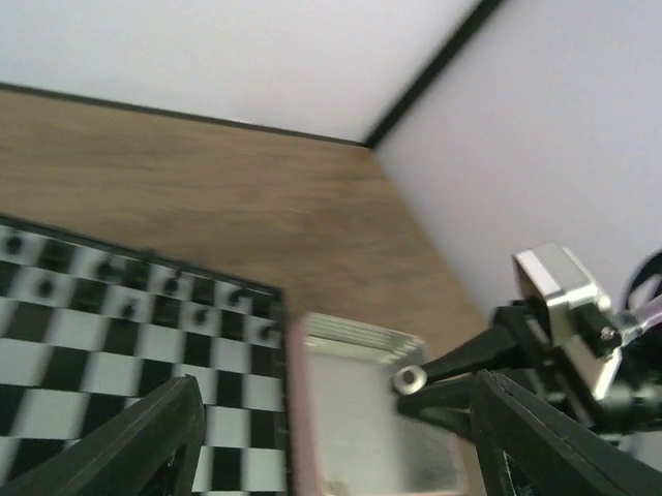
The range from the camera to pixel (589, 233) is 25.5 inches.
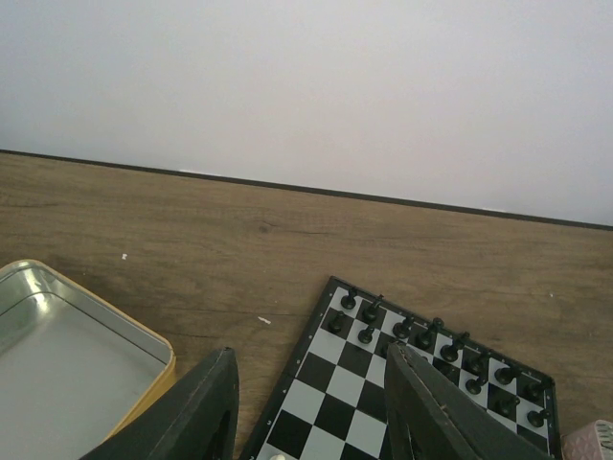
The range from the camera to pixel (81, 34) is 17.7 inches.
